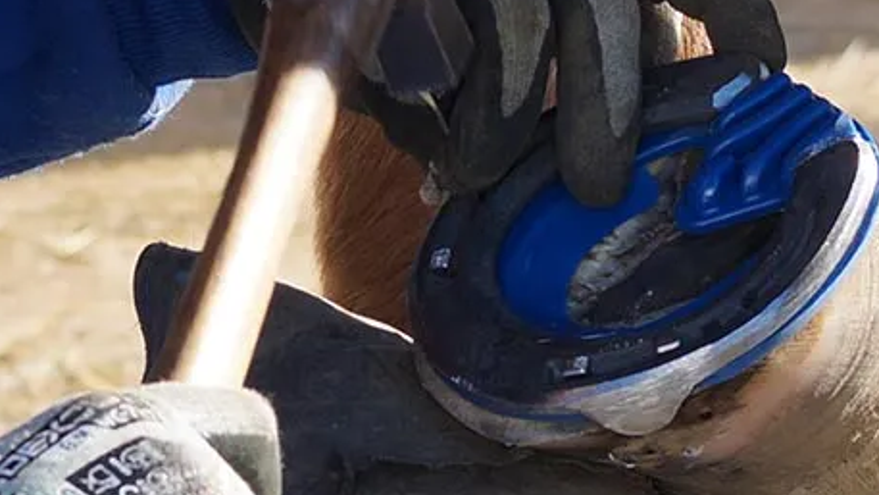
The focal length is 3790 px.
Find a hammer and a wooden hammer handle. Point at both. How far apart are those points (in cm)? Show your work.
Hammer: at (308, 68), depth ≈ 101.6 cm
Wooden hammer handle: at (256, 210), depth ≈ 97.6 cm
Gap across the image ≈ 4.0 cm
Depth gap = 101.6 − 97.6 = 4.0 cm
Straight-line distance = √(gap across the image² + depth gap²) = √(4.0² + 4.0²) = 5.7 cm
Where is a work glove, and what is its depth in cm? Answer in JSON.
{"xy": [537, 16], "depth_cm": 110.9}
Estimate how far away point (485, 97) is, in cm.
111.0
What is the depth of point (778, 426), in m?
1.126
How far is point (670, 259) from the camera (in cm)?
111.1
